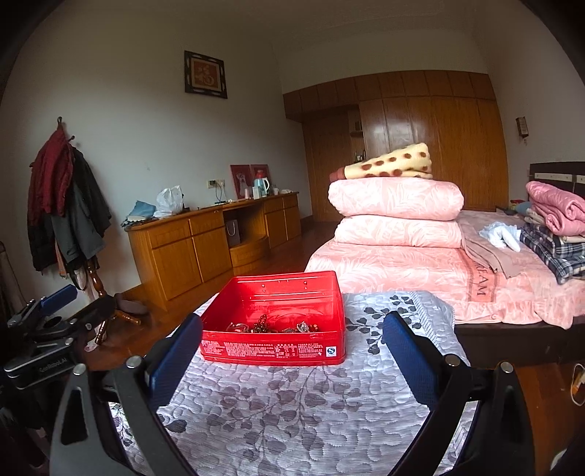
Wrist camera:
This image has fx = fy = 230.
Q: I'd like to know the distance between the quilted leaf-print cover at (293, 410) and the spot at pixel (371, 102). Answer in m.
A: 3.80 meters.
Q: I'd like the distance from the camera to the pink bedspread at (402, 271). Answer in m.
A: 0.77 meters.
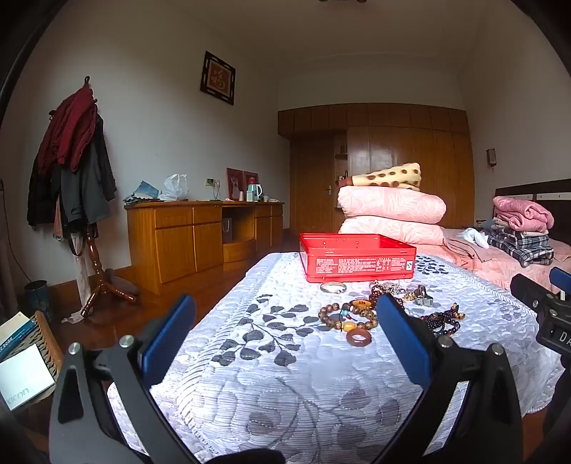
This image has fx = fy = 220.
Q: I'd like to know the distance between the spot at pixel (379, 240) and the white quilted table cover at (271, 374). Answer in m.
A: 0.56 meters.
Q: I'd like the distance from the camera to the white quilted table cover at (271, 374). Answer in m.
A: 0.17 meters.
